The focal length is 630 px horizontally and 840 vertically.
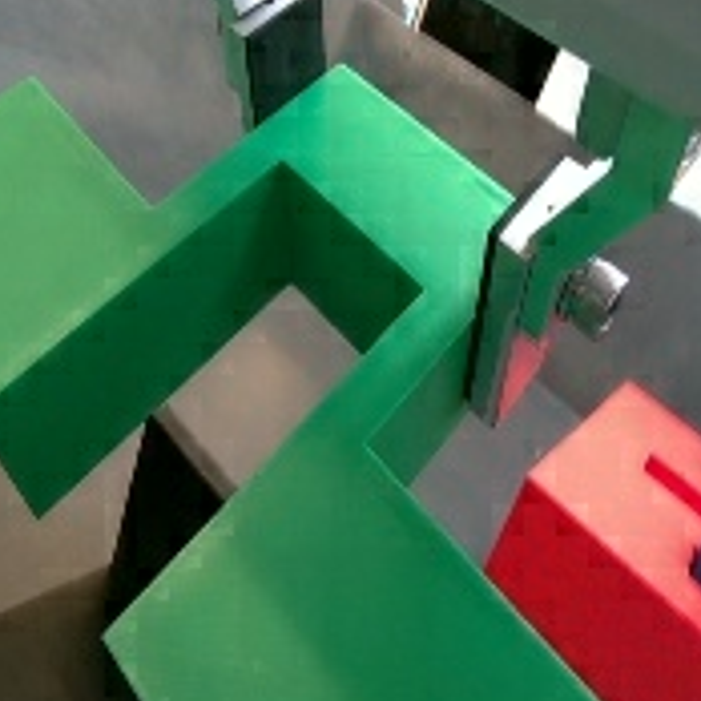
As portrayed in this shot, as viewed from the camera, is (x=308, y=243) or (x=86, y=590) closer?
(x=308, y=243)

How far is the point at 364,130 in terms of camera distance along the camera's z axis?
0.488 feet

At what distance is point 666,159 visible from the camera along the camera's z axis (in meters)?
0.092

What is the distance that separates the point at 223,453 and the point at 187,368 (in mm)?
121

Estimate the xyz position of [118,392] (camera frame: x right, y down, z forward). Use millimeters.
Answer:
(-50, 7, 136)

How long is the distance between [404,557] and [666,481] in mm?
288

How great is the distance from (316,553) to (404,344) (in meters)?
0.036

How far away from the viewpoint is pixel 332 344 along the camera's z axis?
0.401m

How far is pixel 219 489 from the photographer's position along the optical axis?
159 millimetres

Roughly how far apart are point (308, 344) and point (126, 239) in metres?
0.255

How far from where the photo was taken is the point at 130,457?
0.235 metres

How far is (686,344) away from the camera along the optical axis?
0.485 m

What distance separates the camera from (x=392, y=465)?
0.393ft

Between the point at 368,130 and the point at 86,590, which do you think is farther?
the point at 86,590

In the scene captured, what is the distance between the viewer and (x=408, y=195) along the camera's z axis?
0.139 meters

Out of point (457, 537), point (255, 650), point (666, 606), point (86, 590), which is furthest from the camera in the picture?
point (457, 537)

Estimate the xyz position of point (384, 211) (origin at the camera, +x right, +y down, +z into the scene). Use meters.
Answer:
(0.007, -0.022, 0.136)

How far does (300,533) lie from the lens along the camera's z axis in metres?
0.099

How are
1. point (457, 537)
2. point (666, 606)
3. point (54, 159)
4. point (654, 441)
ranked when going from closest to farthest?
point (54, 159)
point (666, 606)
point (457, 537)
point (654, 441)

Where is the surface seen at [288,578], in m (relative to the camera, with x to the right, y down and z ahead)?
(-0.010, 0.026, 0.095)

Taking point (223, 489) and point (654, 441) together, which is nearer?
point (223, 489)

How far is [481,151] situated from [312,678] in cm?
52.6

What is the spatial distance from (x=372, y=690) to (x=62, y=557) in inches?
5.37
